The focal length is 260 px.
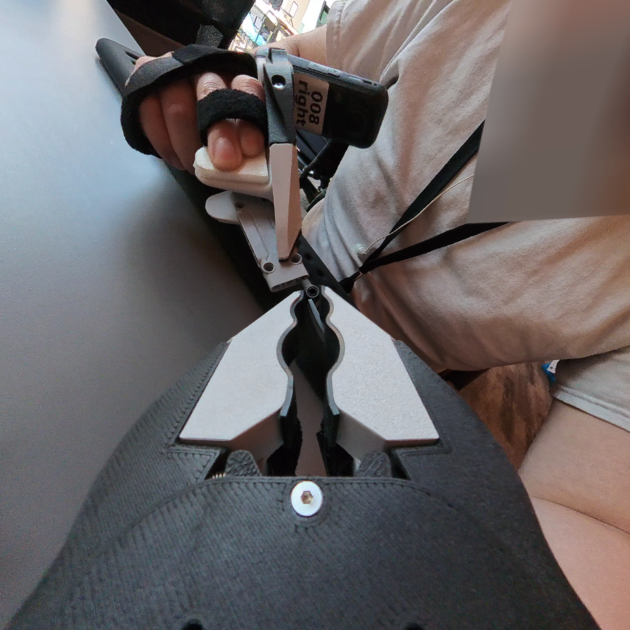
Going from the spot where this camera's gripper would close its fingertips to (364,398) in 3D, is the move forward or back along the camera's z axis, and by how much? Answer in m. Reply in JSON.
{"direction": "back", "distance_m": 0.079}

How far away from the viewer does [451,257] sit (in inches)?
10.61

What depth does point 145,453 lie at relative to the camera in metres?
0.062

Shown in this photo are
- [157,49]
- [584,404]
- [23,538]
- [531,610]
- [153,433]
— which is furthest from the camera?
[157,49]

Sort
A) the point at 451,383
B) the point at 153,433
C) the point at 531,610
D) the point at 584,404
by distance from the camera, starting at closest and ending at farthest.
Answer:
1. the point at 531,610
2. the point at 153,433
3. the point at 584,404
4. the point at 451,383

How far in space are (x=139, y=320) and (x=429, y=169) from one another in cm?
29.5

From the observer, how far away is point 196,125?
0.171 metres

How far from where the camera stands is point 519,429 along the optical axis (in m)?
2.089

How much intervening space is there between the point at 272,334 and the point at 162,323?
9.8 centimetres

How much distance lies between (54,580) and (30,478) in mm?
82

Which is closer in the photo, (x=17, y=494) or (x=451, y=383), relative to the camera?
(x=17, y=494)

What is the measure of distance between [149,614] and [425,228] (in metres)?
0.311

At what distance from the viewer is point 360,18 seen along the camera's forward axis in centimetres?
30.9

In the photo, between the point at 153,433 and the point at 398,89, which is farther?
the point at 398,89

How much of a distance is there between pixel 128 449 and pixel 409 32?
433mm

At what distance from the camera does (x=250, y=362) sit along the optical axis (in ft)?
0.286

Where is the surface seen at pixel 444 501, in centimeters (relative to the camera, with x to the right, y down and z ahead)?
(2.4, 3.5, 5.0)

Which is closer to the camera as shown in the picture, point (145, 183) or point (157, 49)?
point (145, 183)

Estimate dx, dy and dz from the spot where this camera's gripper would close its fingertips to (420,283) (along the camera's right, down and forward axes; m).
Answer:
(0.116, -0.019, 0.136)

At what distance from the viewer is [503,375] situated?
2611mm

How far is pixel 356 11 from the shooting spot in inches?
12.17

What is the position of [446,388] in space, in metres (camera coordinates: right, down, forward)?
(0.038, 0.022, 0.077)

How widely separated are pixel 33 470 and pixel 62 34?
44.6cm

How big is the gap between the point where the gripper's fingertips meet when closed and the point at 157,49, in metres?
1.112

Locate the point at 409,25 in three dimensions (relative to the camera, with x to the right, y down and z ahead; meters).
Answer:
(0.103, -0.314, 0.286)

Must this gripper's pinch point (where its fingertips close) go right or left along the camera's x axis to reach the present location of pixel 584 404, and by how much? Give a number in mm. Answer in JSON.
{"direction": "right", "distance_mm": 225}

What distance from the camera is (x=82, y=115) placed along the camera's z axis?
0.230 metres
